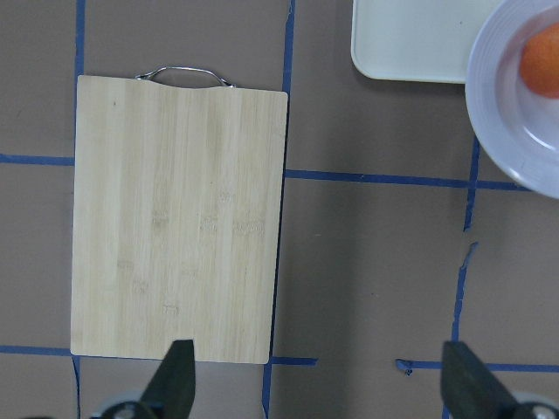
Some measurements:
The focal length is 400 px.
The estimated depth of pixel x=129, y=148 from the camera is 47.9 cm.
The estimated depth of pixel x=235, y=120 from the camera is 48.0 cm.
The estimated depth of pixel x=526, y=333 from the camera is 52.7 cm.
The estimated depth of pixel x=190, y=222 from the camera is 48.9 cm.
